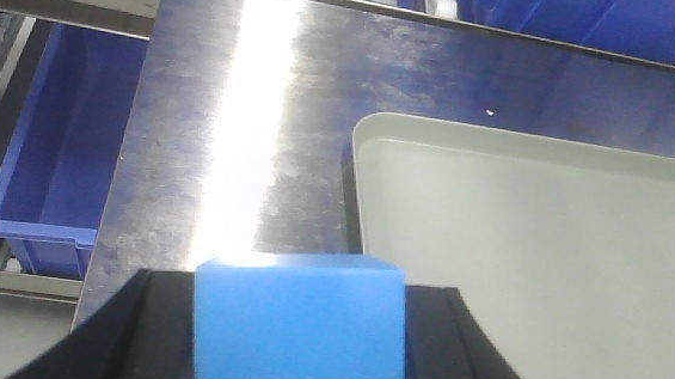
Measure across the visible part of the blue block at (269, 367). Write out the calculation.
Real span: about 3.3 cm
Edge pixels: (195, 367), (403, 369)
Span in the image = sqrt((403 - 195)^2 + (369 - 367)^2) = 208 px
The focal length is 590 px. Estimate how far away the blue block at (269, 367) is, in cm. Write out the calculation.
Depth = focal length * real span / span in the image = 590 * 3.3 / 208 = 9.4 cm
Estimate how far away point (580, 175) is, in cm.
41.3
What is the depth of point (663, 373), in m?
0.32
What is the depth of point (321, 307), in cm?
9.5
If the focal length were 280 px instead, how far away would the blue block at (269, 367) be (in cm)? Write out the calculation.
Depth = focal length * real span / span in the image = 280 * 3.3 / 208 = 4.4 cm
